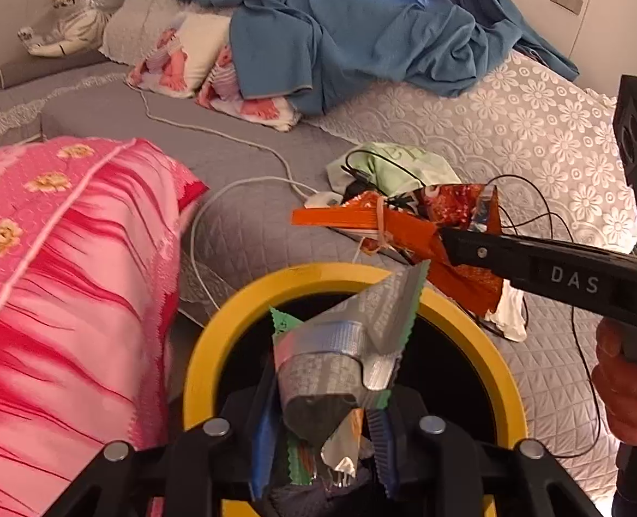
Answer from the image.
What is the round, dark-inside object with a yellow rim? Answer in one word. Bin
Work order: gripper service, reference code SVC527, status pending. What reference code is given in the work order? The reference code is SVC527.
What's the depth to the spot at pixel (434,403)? 32.2 cm.
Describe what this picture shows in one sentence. A gripper holds a crumpled silvery wrapper over a yellow-rimmed bin, while another gripper marked DAS holds an orange wrapper, with quilted grey covers and pink patterned bedding around them.
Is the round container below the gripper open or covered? It is open, with no lid over its top.
